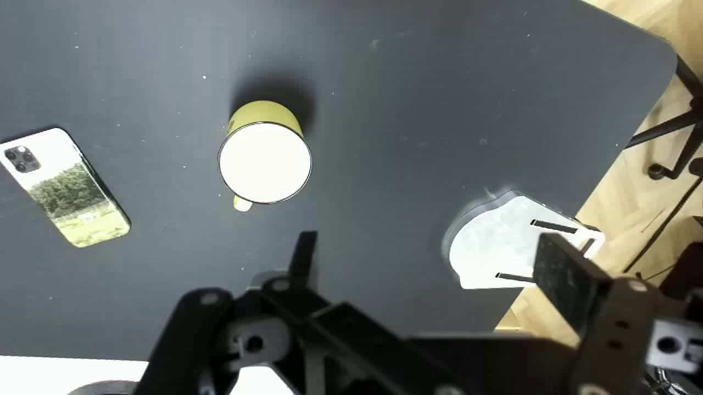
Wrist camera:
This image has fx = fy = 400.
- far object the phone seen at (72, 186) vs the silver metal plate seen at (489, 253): the silver metal plate
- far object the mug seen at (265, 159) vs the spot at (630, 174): the spot at (630, 174)
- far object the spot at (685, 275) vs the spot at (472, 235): the spot at (685, 275)
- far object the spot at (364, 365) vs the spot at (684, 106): the spot at (684, 106)
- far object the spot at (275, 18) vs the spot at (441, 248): the spot at (441, 248)
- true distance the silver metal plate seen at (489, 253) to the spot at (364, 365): 610 mm
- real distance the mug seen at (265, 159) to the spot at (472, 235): 358 mm
